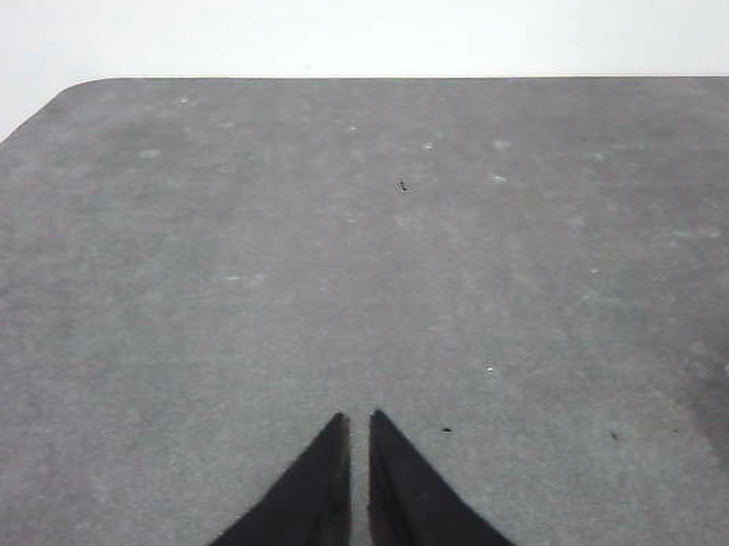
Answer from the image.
Question: I'd like the distance from the camera to the surface at (4, 354). In cm, please.
Answer: 31.0 centimetres

Question: Give me the range from the camera to the surface at (26, 286). In cm, please.
Answer: 36.0 centimetres

Question: Who's farther from the camera here, the surface at (132, 268) or the surface at (391, 64)?
Answer: The surface at (391, 64)

Question: The surface at (74, 264) or the surface at (523, 195), farther from camera?
Answer: The surface at (523, 195)

Question: How far apart, point to point, are the surface at (391, 64) and the surface at (26, 286)? In cm, please.
Answer: 47.7 centimetres

